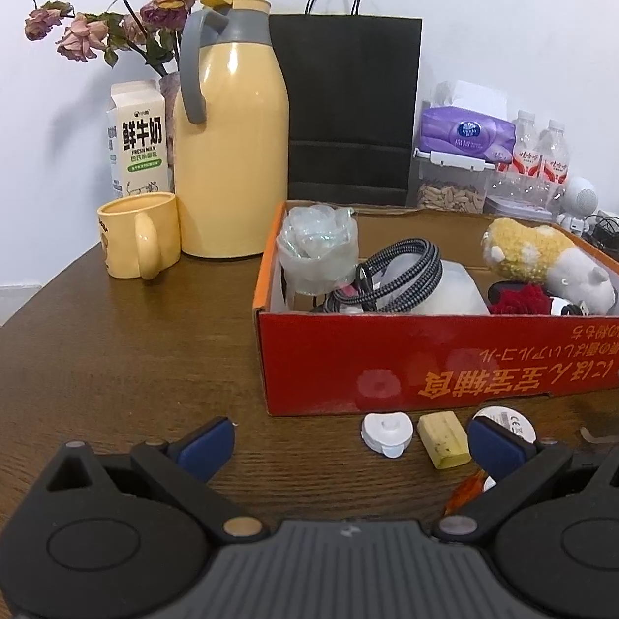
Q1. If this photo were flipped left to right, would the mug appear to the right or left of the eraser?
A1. right

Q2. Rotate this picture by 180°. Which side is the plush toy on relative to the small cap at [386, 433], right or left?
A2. left

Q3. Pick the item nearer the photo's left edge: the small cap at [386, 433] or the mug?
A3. the mug

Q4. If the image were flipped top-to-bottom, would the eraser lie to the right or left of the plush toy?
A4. left

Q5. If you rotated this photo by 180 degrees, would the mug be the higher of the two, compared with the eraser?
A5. no

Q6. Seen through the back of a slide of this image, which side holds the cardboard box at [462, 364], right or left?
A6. left

